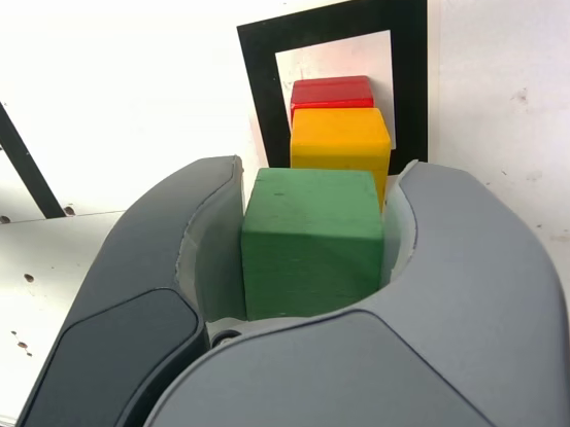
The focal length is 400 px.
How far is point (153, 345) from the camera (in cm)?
6.5
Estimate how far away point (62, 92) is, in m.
0.258
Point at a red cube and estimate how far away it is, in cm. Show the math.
Position in the image: (344, 91)
Endpoints: (291, 102), (369, 87)
Apparent size = sqrt((369 - 291)^2 + (102 - 87)^2) = 79 px
Real size ≈ 4.2 cm
Depth = focal length * real size / apparent size = 400 * 4.2 / 79 = 21.3 cm
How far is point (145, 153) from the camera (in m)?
0.274
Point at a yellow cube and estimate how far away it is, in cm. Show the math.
Position in the image: (331, 139)
Endpoints: (290, 148), (389, 159)
Apparent size = sqrt((389 - 290)^2 + (159 - 148)^2) = 100 px
Real size ≈ 4.0 cm
Depth = focal length * real size / apparent size = 400 * 4.0 / 100 = 16.0 cm
